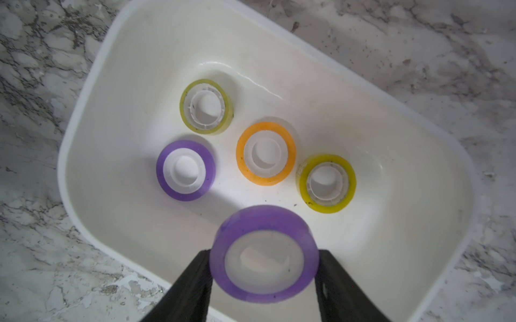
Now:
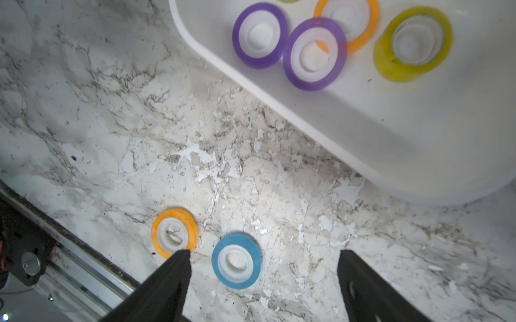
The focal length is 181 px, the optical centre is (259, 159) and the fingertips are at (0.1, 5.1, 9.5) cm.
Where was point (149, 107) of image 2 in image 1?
[74, 239]
